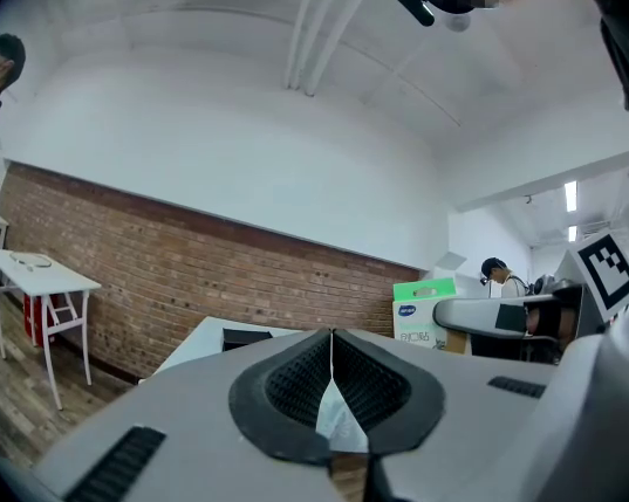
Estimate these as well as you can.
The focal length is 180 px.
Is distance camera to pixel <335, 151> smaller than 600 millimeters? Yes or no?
No
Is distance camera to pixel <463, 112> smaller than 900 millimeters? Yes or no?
No
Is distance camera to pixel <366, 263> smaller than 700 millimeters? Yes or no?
No
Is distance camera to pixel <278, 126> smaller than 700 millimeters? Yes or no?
No
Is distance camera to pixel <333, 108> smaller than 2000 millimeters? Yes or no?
Yes
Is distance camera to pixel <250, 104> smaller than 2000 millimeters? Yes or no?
Yes
